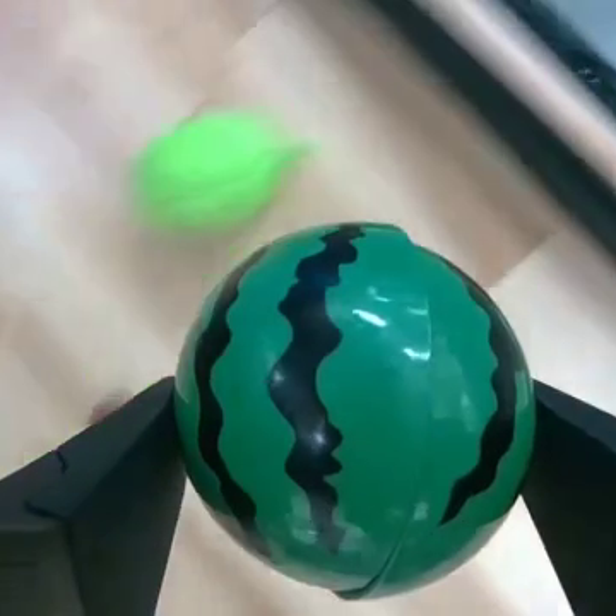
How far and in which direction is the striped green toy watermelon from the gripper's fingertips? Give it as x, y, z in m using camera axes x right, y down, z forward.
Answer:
(-0.005, -0.005, -0.037)
